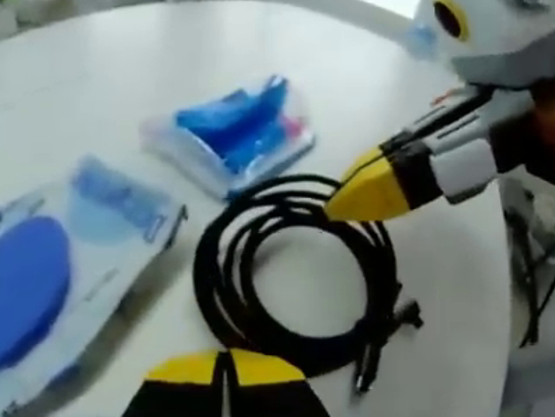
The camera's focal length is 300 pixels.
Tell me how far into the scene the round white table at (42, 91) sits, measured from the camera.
Roughly 267 mm.
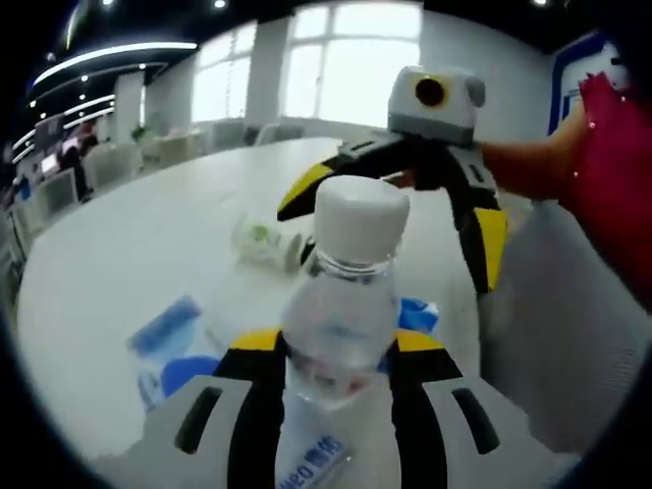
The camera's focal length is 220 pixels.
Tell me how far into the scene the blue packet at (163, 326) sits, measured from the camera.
Roughly 150 mm.
